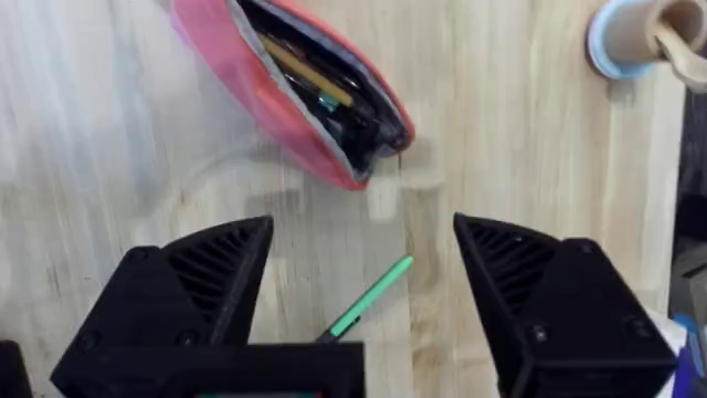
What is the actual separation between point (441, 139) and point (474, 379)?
0.27 metres

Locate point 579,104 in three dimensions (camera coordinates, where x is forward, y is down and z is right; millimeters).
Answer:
(417, -92, 228)

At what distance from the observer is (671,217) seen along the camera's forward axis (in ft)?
1.50

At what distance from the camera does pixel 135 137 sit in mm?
365

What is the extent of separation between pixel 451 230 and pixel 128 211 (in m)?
0.32

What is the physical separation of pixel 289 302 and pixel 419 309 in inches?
5.39

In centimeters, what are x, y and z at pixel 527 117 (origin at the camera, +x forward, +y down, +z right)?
(41.2, -7.7, 17.2)

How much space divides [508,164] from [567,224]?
99 mm

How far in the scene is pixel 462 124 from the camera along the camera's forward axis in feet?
1.32

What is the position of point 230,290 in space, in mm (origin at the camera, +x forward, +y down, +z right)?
(136, 33, -43)

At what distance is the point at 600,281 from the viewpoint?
0.12 metres

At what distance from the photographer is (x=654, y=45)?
34.6 cm

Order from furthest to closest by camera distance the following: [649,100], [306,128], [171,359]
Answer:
[649,100]
[306,128]
[171,359]

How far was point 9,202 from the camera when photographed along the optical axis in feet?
1.18

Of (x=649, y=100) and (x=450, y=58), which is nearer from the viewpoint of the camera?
(x=450, y=58)

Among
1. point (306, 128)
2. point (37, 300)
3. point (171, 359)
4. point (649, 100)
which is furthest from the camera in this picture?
point (649, 100)

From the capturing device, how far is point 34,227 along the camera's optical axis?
367mm

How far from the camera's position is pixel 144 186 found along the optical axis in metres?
0.37

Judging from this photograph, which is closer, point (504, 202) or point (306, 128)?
point (306, 128)

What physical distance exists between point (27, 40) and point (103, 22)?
6.3 centimetres

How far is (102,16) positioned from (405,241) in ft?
1.12

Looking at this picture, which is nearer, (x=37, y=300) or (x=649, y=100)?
(x=37, y=300)

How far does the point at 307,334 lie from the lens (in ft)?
1.38
